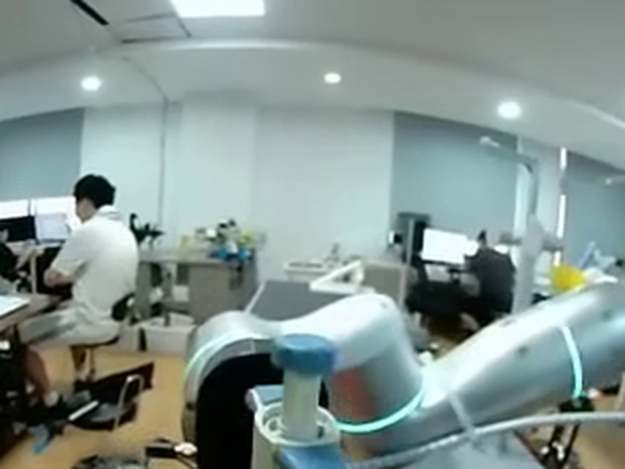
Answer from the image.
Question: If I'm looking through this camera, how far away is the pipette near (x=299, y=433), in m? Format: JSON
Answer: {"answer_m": 0.11}

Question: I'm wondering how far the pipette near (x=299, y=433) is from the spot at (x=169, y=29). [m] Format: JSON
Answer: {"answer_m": 3.59}

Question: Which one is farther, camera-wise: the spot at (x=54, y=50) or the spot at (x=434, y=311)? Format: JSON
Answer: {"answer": "spot at (x=434, y=311)"}

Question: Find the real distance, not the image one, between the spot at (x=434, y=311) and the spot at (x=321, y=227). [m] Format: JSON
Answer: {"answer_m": 1.60}

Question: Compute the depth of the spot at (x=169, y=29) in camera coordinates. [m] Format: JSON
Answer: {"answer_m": 3.08}

